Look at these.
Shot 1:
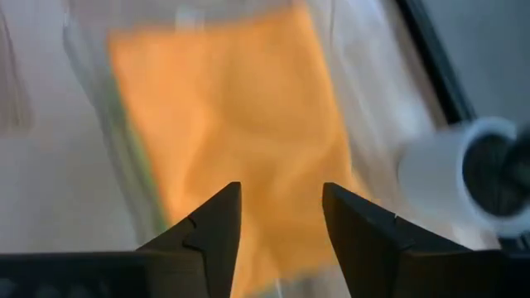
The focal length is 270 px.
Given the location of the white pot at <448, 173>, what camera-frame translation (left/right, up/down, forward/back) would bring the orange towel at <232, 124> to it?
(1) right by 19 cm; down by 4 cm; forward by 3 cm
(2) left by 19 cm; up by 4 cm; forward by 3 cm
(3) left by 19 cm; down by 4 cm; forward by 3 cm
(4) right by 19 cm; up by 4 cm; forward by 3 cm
1
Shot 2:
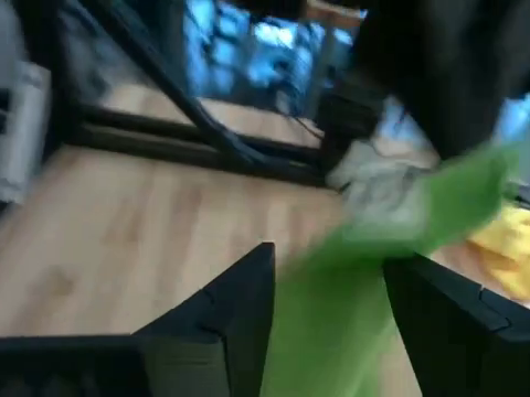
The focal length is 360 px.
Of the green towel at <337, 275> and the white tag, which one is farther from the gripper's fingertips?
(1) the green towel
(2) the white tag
2
